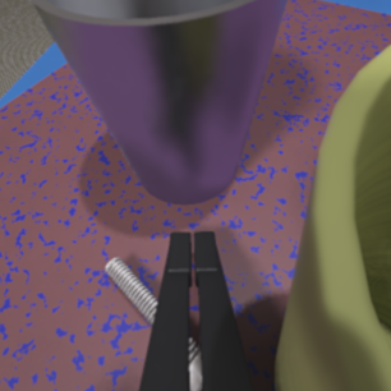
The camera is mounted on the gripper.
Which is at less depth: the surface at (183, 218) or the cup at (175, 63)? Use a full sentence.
The surface at (183, 218) and the cup at (175, 63) differ in depth, and the closer of them is the cup at (175, 63).
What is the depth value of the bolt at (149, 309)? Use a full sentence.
From the lens, the bolt at (149, 309) is about 119 millimetres away.
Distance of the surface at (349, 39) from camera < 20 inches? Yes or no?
Yes
